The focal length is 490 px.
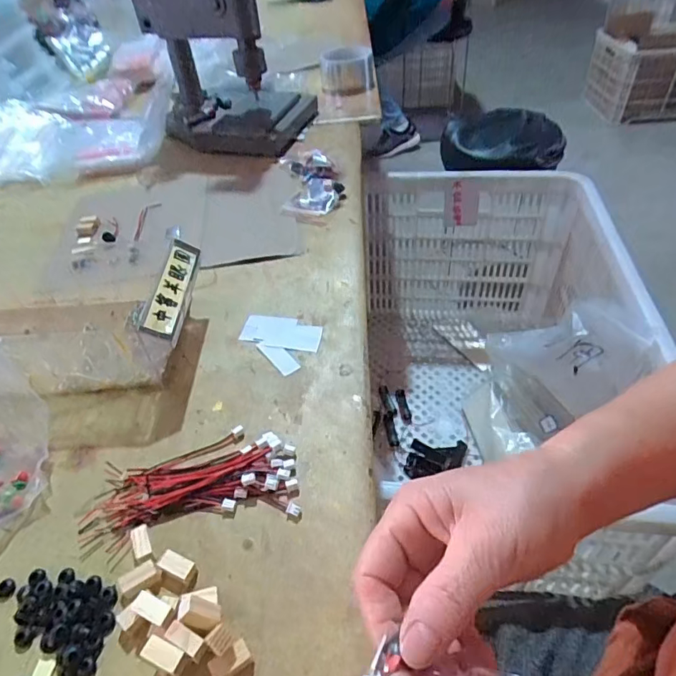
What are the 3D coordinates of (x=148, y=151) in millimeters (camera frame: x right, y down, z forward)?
(-265, -261, 684)

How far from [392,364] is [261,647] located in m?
0.71

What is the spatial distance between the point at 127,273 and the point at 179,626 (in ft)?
1.19

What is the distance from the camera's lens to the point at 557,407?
709mm

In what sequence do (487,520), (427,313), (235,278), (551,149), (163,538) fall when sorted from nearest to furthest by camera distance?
(487,520) → (163,538) → (235,278) → (427,313) → (551,149)

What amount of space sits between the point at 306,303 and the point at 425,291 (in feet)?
1.95

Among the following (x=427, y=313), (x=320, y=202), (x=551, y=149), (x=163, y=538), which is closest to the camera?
(x=163, y=538)

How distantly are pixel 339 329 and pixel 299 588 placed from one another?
8.49 inches

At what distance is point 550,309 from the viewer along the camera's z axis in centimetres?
89.2

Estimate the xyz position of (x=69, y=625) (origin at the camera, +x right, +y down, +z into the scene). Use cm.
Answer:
(-14.9, 15.9, 27.1)

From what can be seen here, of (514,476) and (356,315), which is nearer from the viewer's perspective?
(514,476)

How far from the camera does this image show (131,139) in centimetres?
71.5

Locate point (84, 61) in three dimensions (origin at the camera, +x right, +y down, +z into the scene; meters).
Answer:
(-0.551, -0.599, 1.064)

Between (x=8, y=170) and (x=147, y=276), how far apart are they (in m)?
0.38

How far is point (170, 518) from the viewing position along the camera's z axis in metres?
0.32

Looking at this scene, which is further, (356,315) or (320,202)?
(320,202)

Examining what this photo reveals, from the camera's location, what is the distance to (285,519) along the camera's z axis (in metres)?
0.32

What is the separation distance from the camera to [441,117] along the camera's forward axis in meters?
2.25

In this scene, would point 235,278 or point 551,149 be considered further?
point 551,149

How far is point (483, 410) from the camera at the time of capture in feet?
2.64

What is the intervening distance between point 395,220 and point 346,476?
66.0cm

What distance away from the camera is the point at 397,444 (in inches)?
32.29

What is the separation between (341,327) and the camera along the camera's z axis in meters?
0.44
